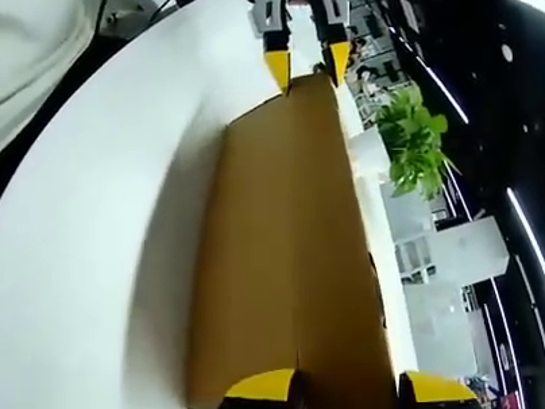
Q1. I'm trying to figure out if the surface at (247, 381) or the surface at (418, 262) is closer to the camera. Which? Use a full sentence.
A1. Looking at the surface at (247, 381) and the surface at (418, 262), the camera sits closer to the surface at (247, 381).

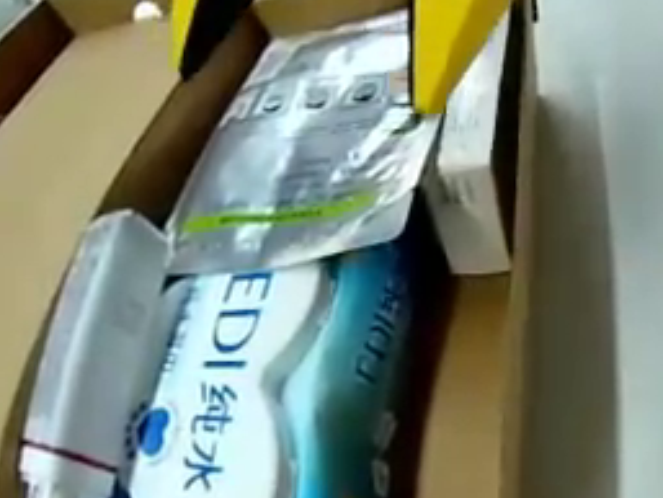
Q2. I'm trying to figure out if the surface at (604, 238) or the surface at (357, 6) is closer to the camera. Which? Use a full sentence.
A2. Looking at the surface at (604, 238) and the surface at (357, 6), the camera sits closer to the surface at (604, 238).

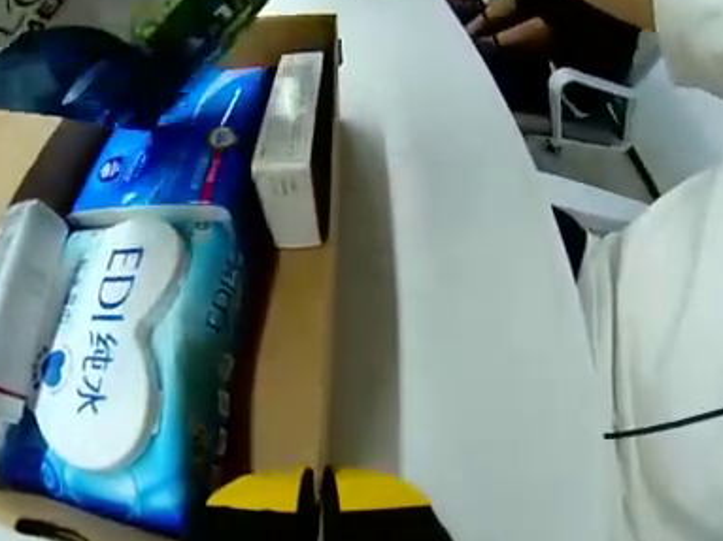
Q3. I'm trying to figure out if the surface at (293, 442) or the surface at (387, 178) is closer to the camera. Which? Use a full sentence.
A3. Looking at the surface at (293, 442) and the surface at (387, 178), the camera sits closer to the surface at (293, 442).

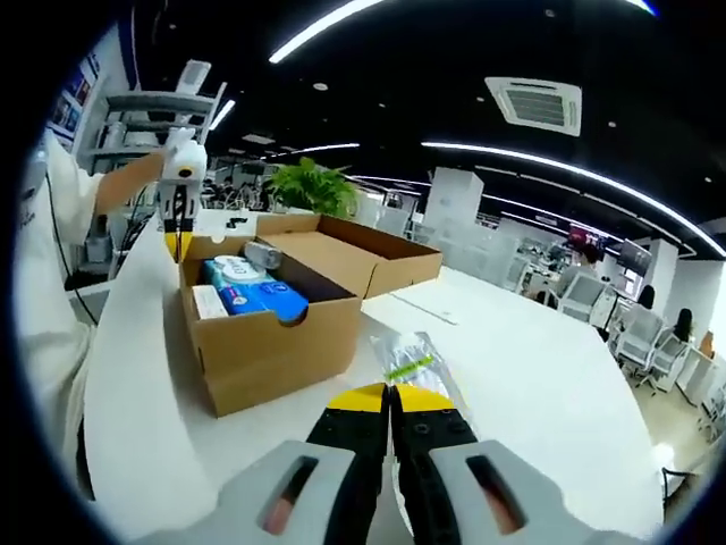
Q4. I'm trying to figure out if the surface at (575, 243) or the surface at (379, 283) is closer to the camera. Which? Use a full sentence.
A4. Looking at the surface at (575, 243) and the surface at (379, 283), the camera sits closer to the surface at (379, 283).

